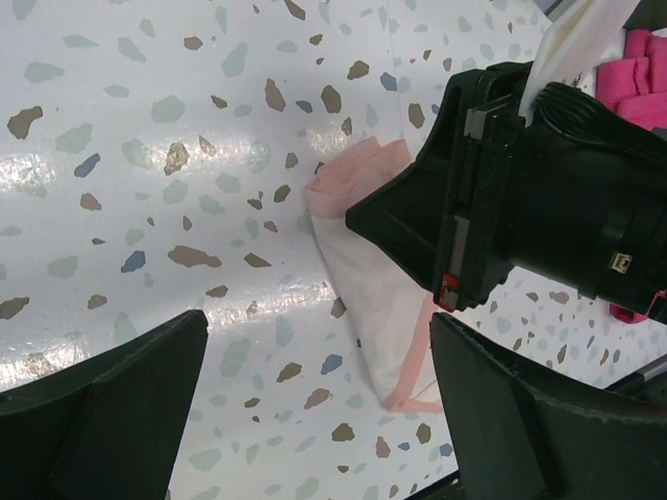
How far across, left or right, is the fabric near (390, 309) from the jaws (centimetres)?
right by 4.6 cm
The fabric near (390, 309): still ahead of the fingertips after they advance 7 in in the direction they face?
no
